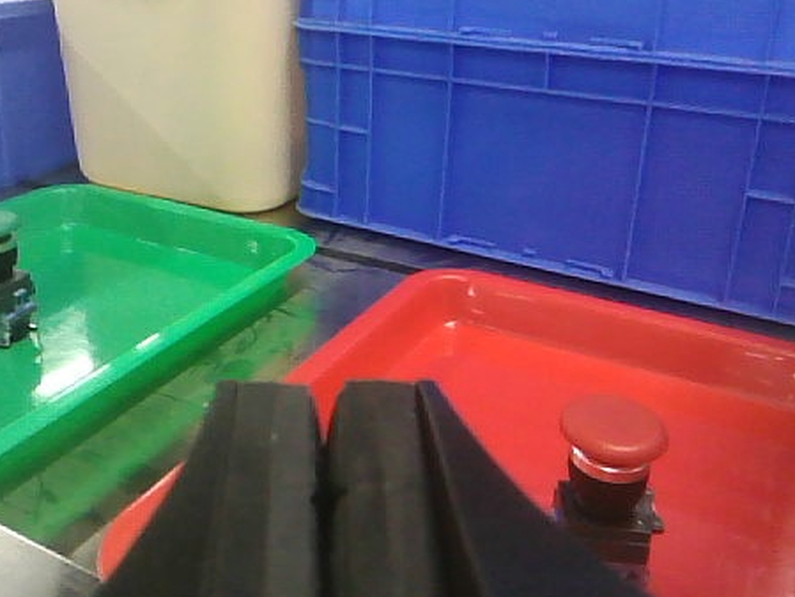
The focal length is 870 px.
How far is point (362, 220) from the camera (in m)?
0.697
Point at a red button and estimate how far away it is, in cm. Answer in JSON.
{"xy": [609, 427], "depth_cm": 32.0}
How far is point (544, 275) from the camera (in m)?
0.628
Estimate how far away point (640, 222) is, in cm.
58.7
